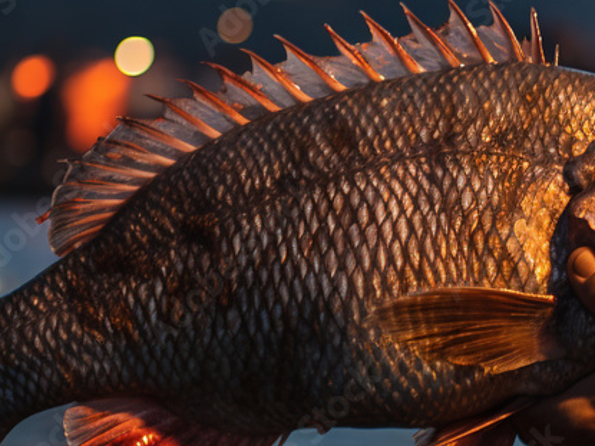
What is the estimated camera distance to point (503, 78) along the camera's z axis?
2.01 metres

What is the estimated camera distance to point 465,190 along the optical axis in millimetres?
1916

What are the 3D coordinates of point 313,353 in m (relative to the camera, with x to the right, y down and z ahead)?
(0.03, 0.23, 1.93)

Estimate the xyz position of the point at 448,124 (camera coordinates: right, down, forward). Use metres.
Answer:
(0.28, -0.18, 1.99)

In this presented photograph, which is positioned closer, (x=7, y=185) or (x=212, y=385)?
(x=212, y=385)

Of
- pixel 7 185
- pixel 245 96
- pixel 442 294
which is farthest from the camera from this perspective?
pixel 7 185

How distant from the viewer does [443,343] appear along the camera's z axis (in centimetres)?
186

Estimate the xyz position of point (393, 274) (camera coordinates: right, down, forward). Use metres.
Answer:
(0.17, 0.09, 1.89)

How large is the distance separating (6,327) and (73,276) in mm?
176

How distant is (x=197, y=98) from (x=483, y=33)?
0.59 meters

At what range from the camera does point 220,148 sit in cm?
213

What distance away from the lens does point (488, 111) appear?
6.47ft

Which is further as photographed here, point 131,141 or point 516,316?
point 131,141

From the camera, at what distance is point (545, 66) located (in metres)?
2.01

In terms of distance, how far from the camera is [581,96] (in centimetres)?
196

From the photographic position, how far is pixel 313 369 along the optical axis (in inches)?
76.1

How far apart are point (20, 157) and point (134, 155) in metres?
38.5

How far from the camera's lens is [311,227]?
196 cm

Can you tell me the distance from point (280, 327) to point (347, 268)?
0.16m

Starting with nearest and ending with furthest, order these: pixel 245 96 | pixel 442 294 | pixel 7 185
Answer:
pixel 442 294, pixel 245 96, pixel 7 185

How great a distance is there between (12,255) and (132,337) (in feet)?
61.9

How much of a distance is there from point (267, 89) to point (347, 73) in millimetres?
166

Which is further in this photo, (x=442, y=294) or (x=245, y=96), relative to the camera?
(x=245, y=96)
